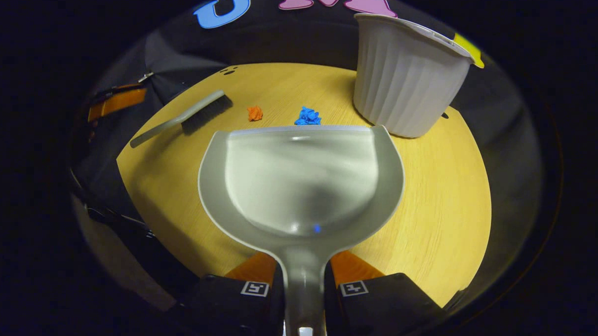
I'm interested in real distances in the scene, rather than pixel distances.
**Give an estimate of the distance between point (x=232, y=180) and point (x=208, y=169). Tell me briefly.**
The distance from point (x=232, y=180) to point (x=208, y=169) is 1.4 in.

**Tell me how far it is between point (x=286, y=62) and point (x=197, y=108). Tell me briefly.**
As the crow flies, point (x=286, y=62) to point (x=197, y=108) is 18.1 in.

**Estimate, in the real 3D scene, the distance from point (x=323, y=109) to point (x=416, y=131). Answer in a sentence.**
In the real scene, point (x=323, y=109) and point (x=416, y=131) are separated by 7.8 in, point to point.

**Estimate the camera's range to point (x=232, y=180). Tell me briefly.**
The distance from the camera to point (x=232, y=180) is 7.3 in.

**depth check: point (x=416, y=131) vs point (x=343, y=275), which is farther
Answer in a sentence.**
Of point (x=416, y=131) and point (x=343, y=275), the camera is farther from point (x=416, y=131).

